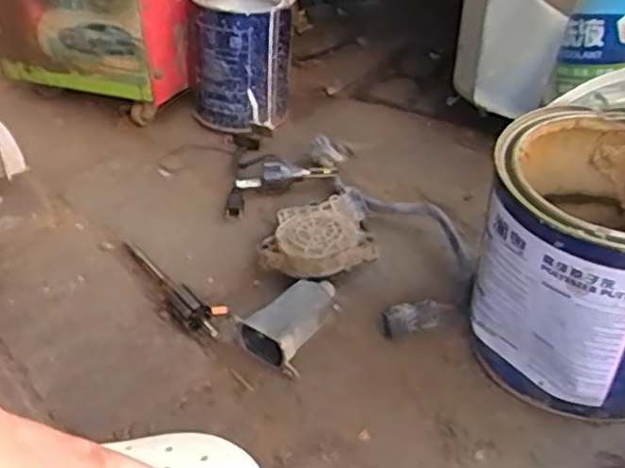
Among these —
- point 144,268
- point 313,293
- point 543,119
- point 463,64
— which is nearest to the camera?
point 543,119

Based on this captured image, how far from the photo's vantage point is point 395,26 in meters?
1.010

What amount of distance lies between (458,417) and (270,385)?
132mm

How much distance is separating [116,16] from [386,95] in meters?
0.319

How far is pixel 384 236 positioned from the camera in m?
0.614

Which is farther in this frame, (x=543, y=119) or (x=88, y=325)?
(x=88, y=325)

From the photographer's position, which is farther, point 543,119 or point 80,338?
point 80,338

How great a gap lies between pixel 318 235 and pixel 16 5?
1.458 feet

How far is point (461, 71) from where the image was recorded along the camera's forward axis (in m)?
0.719

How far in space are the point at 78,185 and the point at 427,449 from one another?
42.3 cm

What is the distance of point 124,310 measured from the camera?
0.551 meters

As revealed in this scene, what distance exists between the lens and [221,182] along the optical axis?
684 mm

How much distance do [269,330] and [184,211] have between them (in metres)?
0.209

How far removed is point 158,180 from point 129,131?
0.345 feet

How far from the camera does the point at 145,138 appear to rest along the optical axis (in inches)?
29.91

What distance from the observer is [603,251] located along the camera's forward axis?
0.375m

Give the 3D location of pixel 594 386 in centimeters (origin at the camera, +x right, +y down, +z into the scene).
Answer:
(17.5, 9.5, 43.5)

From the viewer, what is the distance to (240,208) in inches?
25.18

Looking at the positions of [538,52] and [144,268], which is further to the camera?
[538,52]

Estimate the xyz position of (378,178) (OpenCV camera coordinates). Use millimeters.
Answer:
(64, -54, 679)

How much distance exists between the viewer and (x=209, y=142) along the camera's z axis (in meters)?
0.740

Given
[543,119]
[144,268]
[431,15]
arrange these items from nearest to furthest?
[543,119], [144,268], [431,15]

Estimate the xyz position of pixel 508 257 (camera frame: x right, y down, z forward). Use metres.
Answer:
(0.122, 0.015, 0.434)
